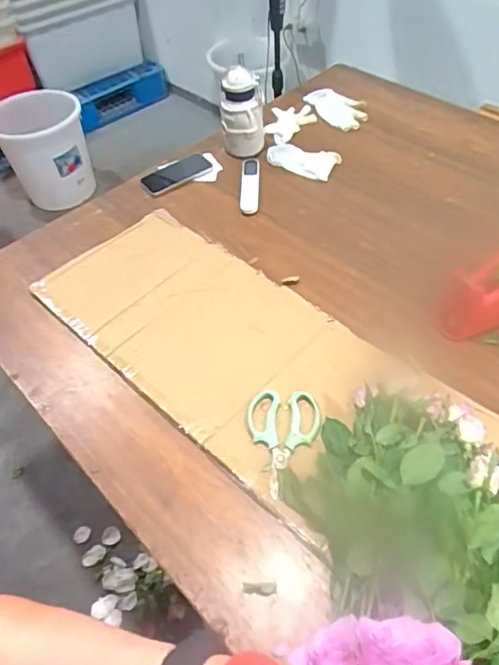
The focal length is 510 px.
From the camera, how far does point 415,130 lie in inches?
56.67

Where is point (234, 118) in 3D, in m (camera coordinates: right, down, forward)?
(-0.037, -0.524, 1.256)

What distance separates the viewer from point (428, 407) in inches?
26.54

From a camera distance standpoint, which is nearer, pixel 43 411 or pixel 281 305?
pixel 43 411

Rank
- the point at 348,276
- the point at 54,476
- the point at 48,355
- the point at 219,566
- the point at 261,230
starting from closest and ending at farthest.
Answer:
1. the point at 219,566
2. the point at 48,355
3. the point at 348,276
4. the point at 261,230
5. the point at 54,476

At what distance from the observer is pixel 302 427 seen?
71.2cm

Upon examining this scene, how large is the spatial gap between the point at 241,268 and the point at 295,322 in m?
0.172

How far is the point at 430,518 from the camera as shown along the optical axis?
0.577 m

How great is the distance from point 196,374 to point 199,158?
24.68 inches

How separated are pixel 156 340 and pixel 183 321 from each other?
0.178 feet

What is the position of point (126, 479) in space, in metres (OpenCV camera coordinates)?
(-0.167, 0.200, 0.690)

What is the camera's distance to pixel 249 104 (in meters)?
1.274

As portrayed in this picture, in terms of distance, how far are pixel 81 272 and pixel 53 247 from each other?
15.1cm

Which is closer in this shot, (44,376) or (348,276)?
(44,376)

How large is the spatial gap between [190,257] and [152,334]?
18.5 cm

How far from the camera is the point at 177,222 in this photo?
1.065 meters

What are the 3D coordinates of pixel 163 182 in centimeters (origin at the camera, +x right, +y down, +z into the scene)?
(-20.4, -35.6, 122.2)

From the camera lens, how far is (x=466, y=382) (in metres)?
0.771

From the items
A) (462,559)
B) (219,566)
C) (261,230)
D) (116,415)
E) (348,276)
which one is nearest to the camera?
(462,559)

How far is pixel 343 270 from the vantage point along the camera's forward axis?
962mm

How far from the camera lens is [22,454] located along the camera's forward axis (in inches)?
60.70

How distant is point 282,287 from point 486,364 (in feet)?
1.196
